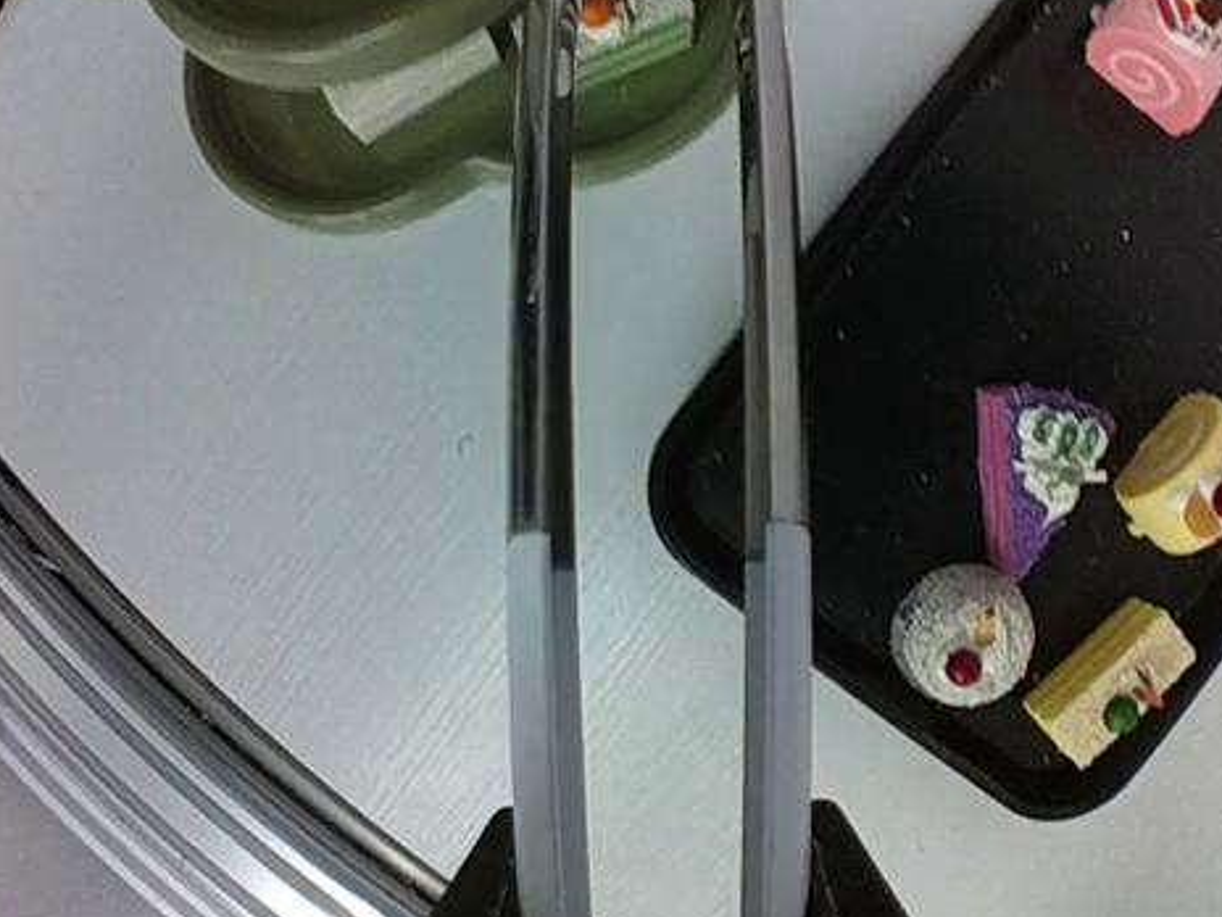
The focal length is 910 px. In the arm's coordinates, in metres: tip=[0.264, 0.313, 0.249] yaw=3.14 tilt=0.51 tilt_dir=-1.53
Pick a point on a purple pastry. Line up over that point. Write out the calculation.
Purple pastry: pixel (1041, 436)
Going straight down, the gripper lands at: (683, 562)
Offset right in the image: about 0.129 m
Offset up in the image: about 0.042 m
Image right, in the arm's axes = (cos(yaw), sin(yaw)) = (cos(3.14), sin(3.14)) = (-1.000, 0.002)
Image up, in the arm's axes = (-sin(yaw), cos(yaw)) = (-0.002, -1.000)
Move = offset right * image right + offset up * image up = 0.129 * (-1.000, 0.002) + 0.042 * (-0.002, -1.000) = (-0.129, -0.042) m
New position = tip + move = (0.264, 0.313) + (-0.129, -0.042) = (0.135, 0.271) m
Length of the move = sqrt((-0.129)^2 + (-0.042)^2) = 0.136 m
Lined up to begin with (within 0.02 m)? 0.136 >= 0.02, so no
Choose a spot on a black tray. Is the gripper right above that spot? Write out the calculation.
Black tray: pixel (1046, 241)
Going straight down, the gripper lands at: (683, 562)
Offset right in the image: about 0.150 m
Offset up in the image: about 0.120 m
Image right, in the arm's axes = (cos(yaw), sin(yaw)) = (cos(3.14), sin(3.14)) = (-1.000, 0.002)
Image up, in the arm's axes = (-sin(yaw), cos(yaw)) = (-0.002, -1.000)
Move = offset right * image right + offset up * image up = 0.150 * (-1.000, 0.002) + 0.120 * (-0.002, -1.000) = (-0.150, -0.120) m
New position = tip + move = (0.264, 0.313) + (-0.150, -0.120) = (0.114, 0.193) m
Length of the move = sqrt((-0.150)^2 + (-0.120)^2) = 0.192 m
Lined up (within 0.02 m)? 0.192 >= 0.02, so no
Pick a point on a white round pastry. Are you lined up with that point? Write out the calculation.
White round pastry: pixel (965, 633)
Going straight down, the gripper lands at: (683, 562)
Offset right in the image: about 0.103 m
Offset up in the image: about -0.030 m
Image right, in the arm's axes = (cos(yaw), sin(yaw)) = (cos(3.14), sin(3.14)) = (-1.000, 0.002)
Image up, in the arm's axes = (-sin(yaw), cos(yaw)) = (-0.002, -1.000)
Move = offset right * image right + offset up * image up = 0.103 * (-1.000, 0.002) + (-0.030) * (-0.002, -1.000) = (-0.103, 0.030) m
New position = tip + move = (0.264, 0.313) + (-0.103, 0.030) = (0.161, 0.343) m
Length of the move = sqrt((-0.103)^2 + 0.030^2) = 0.107 m
Lined up (within 0.02 m)? 0.107 >= 0.02, so no
